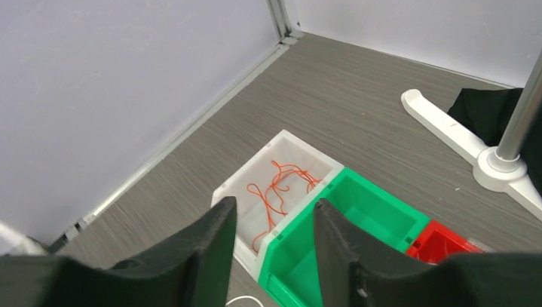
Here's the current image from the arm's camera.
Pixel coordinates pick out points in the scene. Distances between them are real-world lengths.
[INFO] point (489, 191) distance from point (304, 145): 10.0 in
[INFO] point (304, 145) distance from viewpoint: 18.2 in
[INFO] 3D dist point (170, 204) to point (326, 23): 20.1 in
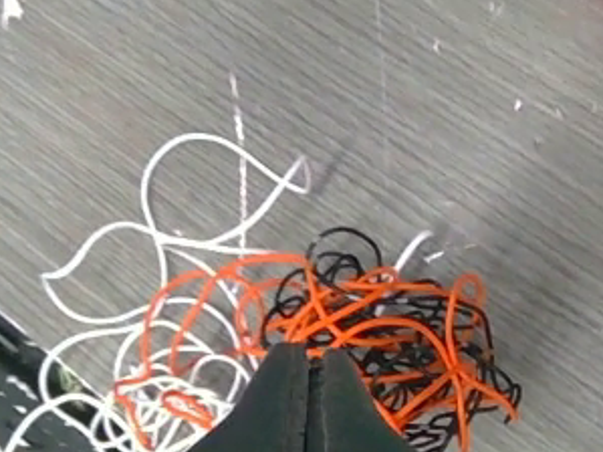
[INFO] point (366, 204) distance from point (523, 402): 3.4 in
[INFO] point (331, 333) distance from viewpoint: 9.9 in
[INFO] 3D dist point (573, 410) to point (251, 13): 7.0 in
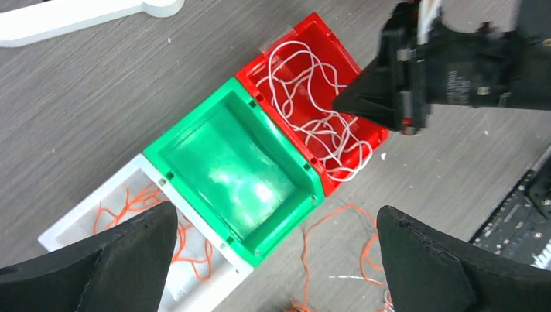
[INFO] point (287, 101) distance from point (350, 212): 6.8 in
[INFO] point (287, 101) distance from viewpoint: 17.2 in
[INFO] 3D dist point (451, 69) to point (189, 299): 14.1 in
